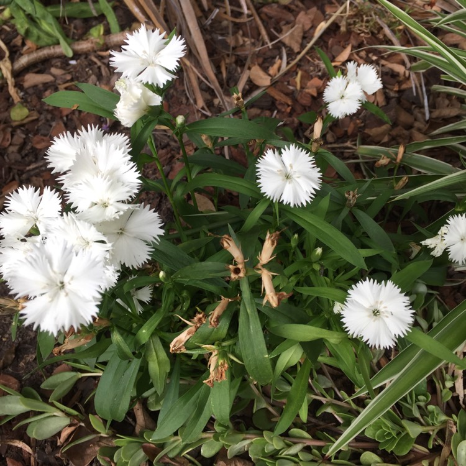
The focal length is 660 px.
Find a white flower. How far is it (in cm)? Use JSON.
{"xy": [58, 286], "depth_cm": 25.5}
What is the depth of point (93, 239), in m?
0.268
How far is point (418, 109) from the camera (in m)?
0.470
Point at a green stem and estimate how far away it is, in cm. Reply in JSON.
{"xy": [166, 185], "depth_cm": 32.1}
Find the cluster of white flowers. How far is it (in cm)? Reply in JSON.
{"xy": [143, 71], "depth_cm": 30.4}
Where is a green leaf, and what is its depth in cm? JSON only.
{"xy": [253, 338], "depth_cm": 29.9}
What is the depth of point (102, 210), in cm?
27.1
